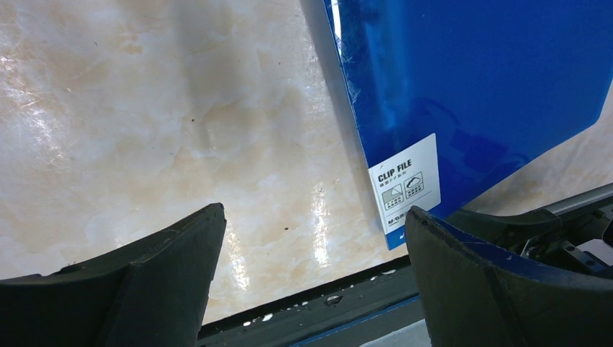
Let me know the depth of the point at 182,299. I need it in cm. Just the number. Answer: 10.5
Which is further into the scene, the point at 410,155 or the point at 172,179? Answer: point at 410,155
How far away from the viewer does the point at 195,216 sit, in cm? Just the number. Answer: 12.5
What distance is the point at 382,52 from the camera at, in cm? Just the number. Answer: 16.7
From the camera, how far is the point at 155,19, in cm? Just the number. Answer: 13.5
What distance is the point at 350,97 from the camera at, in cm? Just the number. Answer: 17.2
